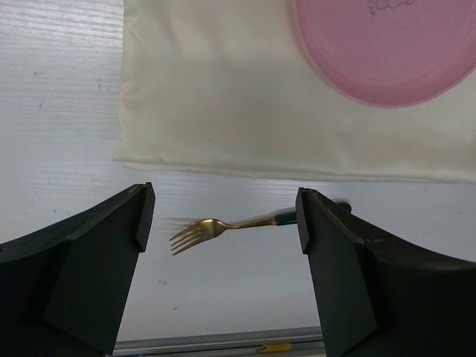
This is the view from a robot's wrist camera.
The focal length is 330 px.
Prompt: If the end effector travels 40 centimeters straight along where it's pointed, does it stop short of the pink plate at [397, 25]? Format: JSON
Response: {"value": false}

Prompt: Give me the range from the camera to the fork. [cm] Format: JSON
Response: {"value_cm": 33.7}

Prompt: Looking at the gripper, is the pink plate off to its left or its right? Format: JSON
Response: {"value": "right"}

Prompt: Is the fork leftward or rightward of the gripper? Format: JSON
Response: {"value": "left"}

